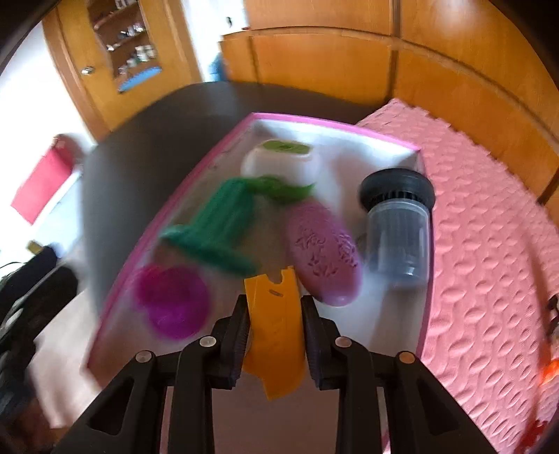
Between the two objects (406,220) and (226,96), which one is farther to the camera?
(226,96)

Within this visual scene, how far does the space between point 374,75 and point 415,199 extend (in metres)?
0.361

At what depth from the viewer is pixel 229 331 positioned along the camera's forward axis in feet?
0.274

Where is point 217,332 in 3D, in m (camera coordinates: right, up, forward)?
(-0.025, -0.038, 0.085)

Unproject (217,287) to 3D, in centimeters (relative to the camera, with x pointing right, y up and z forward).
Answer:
(-4.0, -3.0, 14.3)

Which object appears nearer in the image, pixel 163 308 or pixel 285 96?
pixel 163 308

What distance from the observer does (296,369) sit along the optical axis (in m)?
0.089

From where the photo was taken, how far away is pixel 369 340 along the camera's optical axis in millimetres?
116

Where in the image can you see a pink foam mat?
(488,227)

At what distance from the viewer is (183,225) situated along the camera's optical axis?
16.8 centimetres

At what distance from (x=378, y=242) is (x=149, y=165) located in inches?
14.05

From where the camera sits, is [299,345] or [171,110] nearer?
[299,345]

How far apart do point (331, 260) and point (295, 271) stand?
2.2 cm

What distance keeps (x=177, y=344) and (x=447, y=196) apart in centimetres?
27.9

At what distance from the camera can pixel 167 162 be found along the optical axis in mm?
293

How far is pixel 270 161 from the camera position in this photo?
13.8 cm

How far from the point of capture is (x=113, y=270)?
0.190m

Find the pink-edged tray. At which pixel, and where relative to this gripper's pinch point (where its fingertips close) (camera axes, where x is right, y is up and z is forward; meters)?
[335, 124], offset (0.061, 0.159, 0.060)

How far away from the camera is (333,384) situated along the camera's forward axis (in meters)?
0.064
